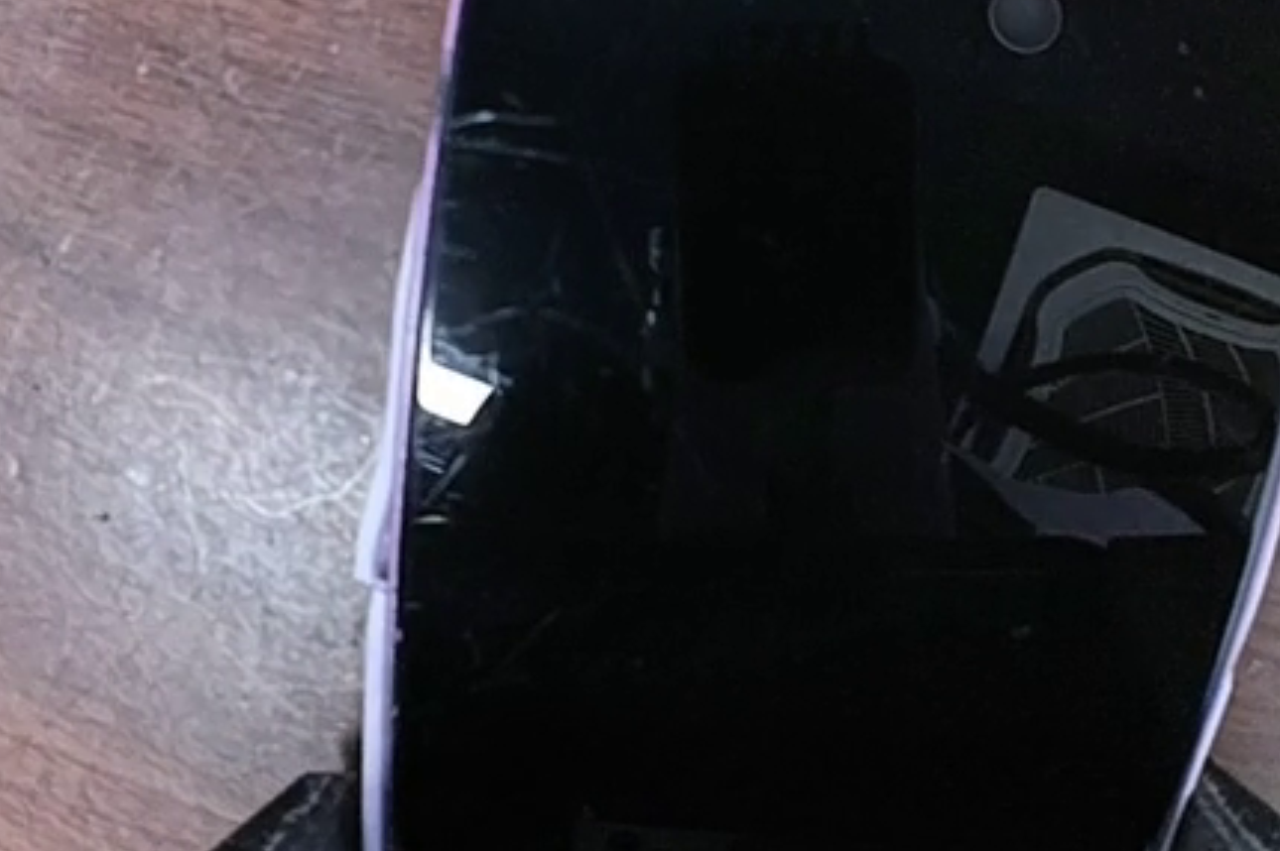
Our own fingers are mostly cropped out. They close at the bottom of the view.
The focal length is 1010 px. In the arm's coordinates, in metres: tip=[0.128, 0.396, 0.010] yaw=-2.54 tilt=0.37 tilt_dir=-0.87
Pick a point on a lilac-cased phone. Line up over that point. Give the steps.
Lilac-cased phone: at (385, 510)
Spot straight below the gripper: (757, 837)
Error right in the image ≈ -0.031 m
Error up in the image ≈ 0.037 m
Image right, in the arm's axes = (cos(yaw), sin(yaw)) = (cos(-2.54), sin(-2.54)) = (-0.824, -0.566)
Image up, in the arm's axes = (-sin(yaw), cos(yaw)) = (0.566, -0.824)
Move = error right * image right + error up * image up = -0.031 * (-0.824, -0.566) + 0.037 * (0.566, -0.824) = (0.046, -0.013) m
Goal = tip + move = (0.128, 0.396) + (0.046, -0.013) = (0.174, 0.383) m
Length of the move = sqrt(0.046^2 + (-0.013)^2) = 0.048 m
Lined up before the move (within 0.02 m)? 0.048 >= 0.02, so no
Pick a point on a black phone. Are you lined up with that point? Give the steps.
Black phone: at (867, 266)
Spot straight below the gripper: (757, 837)
Error right in the image ≈ 0.010 m
Error up in the image ≈ 0.057 m
Image right, in the arm's axes = (cos(yaw), sin(yaw)) = (cos(-2.54), sin(-2.54)) = (-0.824, -0.566)
Image up, in the arm's axes = (-sin(yaw), cos(yaw)) = (0.566, -0.824)
Move = error right * image right + error up * image up = 0.010 * (-0.824, -0.566) + 0.057 * (0.566, -0.824) = (0.024, -0.053) m
Goal = tip + move = (0.128, 0.396) + (0.024, -0.053) = (0.152, 0.343) m
Length of the move = sqrt(0.024^2 + (-0.053)^2) = 0.058 m
Lined up (within 0.02 m)? 0.058 >= 0.02, so no
